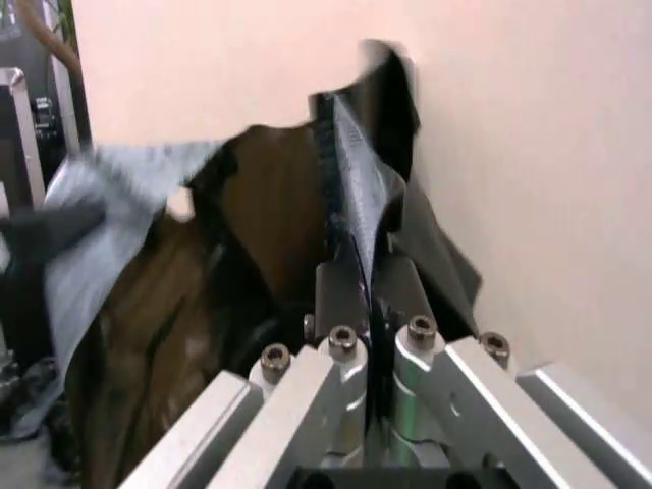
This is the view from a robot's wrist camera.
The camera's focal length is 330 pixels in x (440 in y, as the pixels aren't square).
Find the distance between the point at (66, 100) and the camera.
121.0 cm.
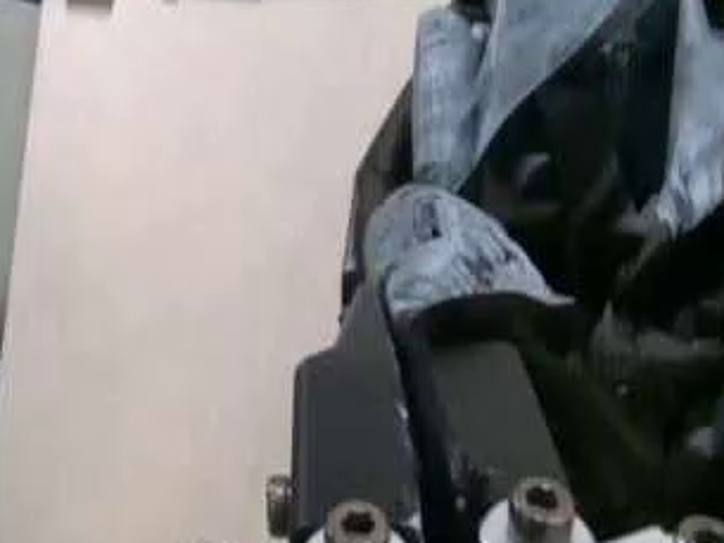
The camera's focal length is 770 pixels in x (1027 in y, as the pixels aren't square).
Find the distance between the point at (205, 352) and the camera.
62.7 cm.
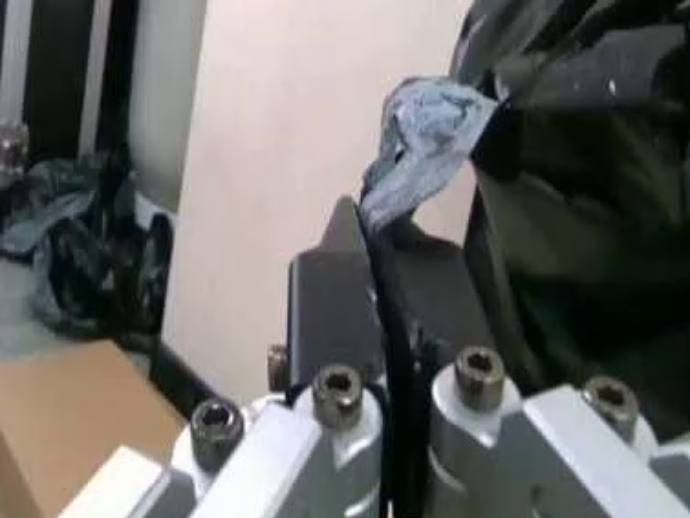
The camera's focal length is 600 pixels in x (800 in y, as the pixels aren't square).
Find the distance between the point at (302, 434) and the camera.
7.7 cm.
